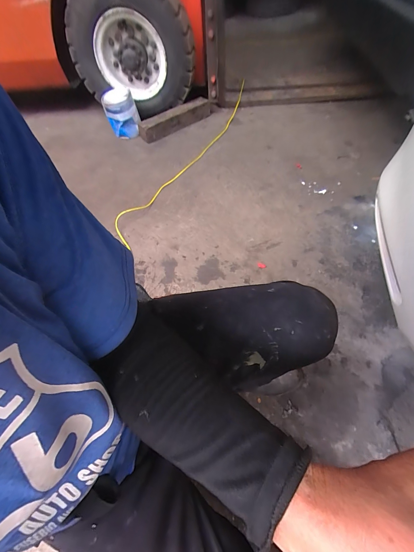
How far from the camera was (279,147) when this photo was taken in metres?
1.269

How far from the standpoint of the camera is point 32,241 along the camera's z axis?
0.501 ft

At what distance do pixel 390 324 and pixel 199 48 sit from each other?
166.3cm

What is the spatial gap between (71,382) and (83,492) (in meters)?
0.149

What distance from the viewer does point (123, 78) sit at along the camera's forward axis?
4.521ft

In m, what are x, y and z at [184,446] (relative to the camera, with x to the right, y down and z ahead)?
(-0.017, 0.127, 0.189)

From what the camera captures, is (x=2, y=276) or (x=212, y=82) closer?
(x=2, y=276)

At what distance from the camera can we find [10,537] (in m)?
0.214

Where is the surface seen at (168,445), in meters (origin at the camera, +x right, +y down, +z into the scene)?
(-0.030, 0.134, 0.200)

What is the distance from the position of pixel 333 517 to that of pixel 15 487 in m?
0.191

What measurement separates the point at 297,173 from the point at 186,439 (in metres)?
1.195

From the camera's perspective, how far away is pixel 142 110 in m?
1.392

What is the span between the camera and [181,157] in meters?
1.355

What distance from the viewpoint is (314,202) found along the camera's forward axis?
108.7 cm

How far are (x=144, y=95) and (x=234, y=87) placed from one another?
1.803ft

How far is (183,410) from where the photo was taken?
195 millimetres

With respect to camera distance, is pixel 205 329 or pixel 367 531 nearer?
pixel 367 531

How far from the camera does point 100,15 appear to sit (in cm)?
123.1

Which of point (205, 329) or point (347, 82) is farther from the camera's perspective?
point (347, 82)

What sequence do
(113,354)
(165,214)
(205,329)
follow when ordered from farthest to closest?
(165,214), (205,329), (113,354)

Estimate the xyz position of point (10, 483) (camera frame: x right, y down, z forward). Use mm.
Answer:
(-123, 130, 159)

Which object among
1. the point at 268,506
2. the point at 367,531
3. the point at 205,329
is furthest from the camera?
the point at 205,329

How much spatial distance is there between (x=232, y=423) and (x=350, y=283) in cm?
81.2
